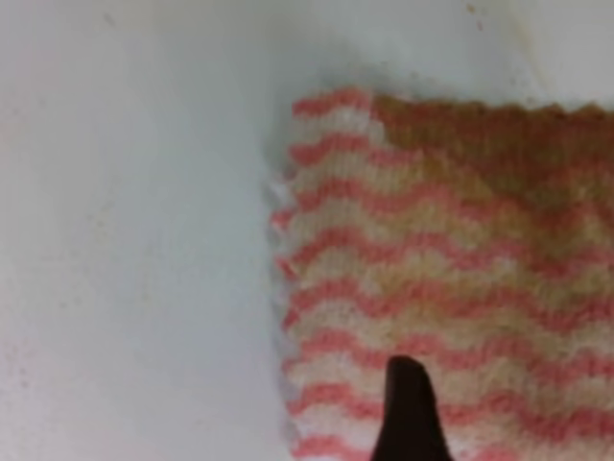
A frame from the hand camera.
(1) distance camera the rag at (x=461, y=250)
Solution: I'd estimate 0.154 meters.
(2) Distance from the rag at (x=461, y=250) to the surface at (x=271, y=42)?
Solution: About 0.075 meters, straight-line.
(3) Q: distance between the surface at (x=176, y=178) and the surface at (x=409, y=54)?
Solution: Close to 0.072 meters.
